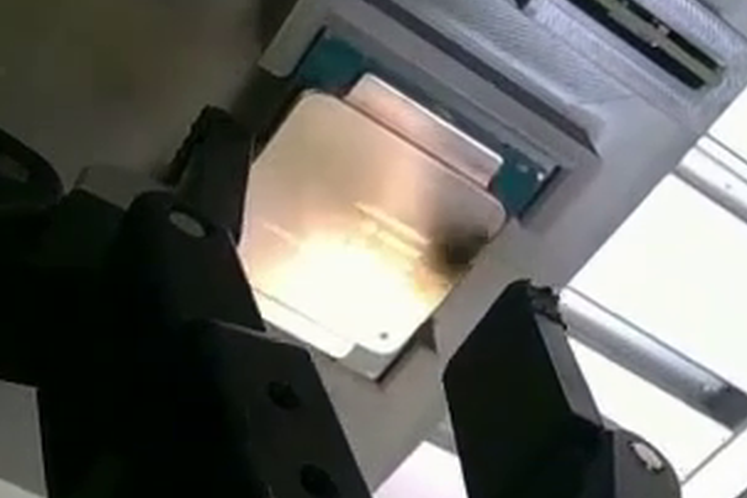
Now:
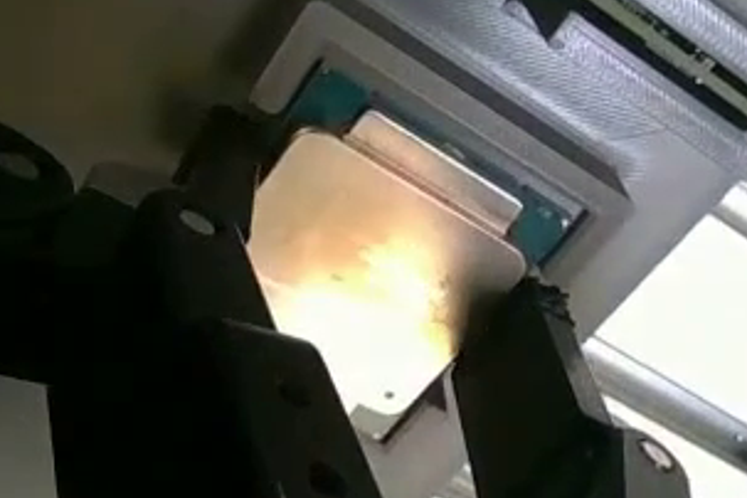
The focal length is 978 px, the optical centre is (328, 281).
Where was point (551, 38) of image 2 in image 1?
[525, 8]
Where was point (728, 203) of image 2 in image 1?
[688, 164]
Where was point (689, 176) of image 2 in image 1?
[649, 133]
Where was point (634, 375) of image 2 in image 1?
[607, 326]
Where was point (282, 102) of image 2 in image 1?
[289, 66]
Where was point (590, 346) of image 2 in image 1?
[565, 299]
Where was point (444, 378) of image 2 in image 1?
[434, 321]
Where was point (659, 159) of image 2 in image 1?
[625, 120]
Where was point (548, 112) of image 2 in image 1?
[525, 78]
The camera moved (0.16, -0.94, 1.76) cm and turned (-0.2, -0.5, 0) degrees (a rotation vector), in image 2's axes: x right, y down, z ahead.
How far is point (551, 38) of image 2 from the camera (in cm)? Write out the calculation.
In image 1: (525, 8)
Lens distortion: small
Without the rotation = (525, 8) rotated by (0.2, 0.5, 0) degrees = (534, 4)
Disparity in y = 4 − 38 = -34 px
Pixels from centre = 4 − 281 = -277 px
Depth = (focal length × move down − pixels from centre × move ahead) / disparity = (978 × (-0.94) − (-277) × 1.76) / (-34) = (-919.32 − (-487.52)) / (-34) = -431.8 / (-34) = 12.7 cm
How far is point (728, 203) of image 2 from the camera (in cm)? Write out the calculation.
In image 1: (688, 164)
Lens distortion: small
Without the rotation = (688, 164) rotated by (0.2, 0.5, 0) degrees = (698, 160)
Disparity in y = 160 − 203 = -43 px
Pixels from centre = 160 − 281 = -121 px
Depth = (focal length × move down − pixels from centre × move ahead) / disparity = (978 × (-0.94) − (-121) × 1.76) / (-43) = (-919.32 − (-212.96)) / (-43) = -706.36 / (-43) = 16.4 cm
